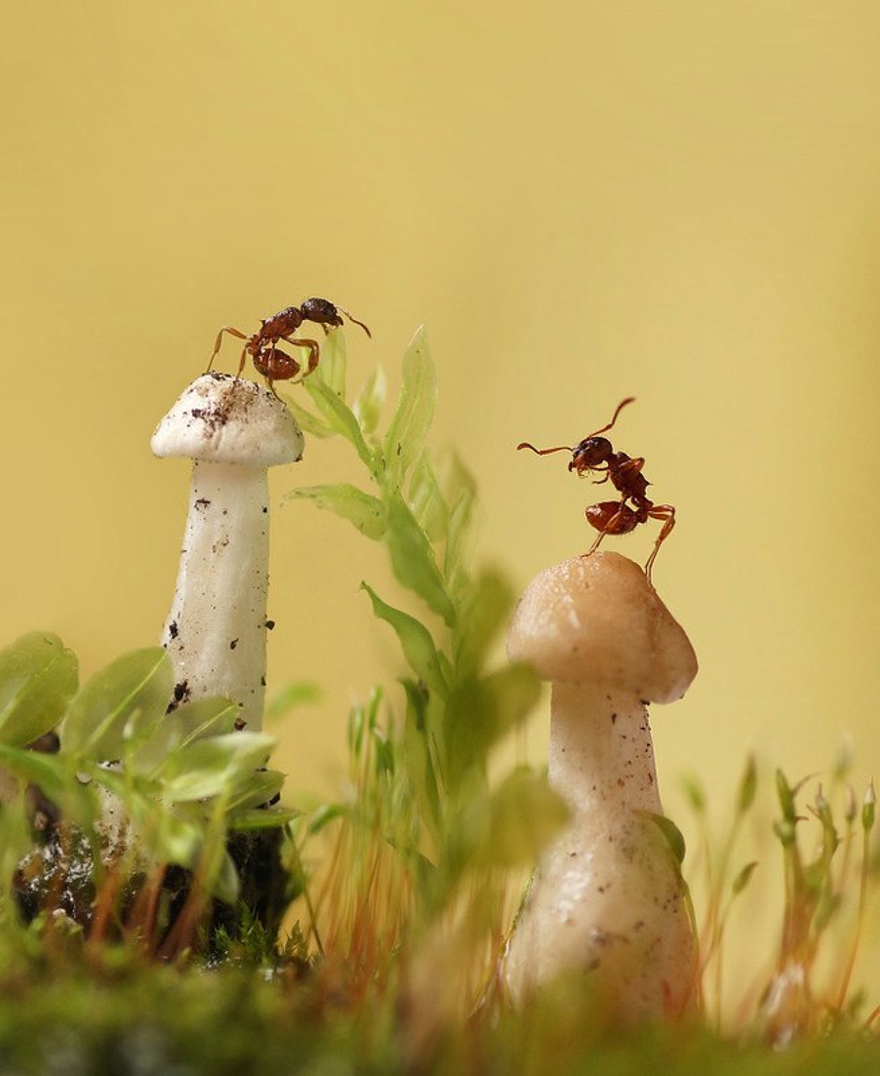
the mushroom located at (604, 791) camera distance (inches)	3
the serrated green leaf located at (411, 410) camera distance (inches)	3
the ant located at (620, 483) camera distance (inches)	3
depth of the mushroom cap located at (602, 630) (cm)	7
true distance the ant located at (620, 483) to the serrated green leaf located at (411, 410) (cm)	1
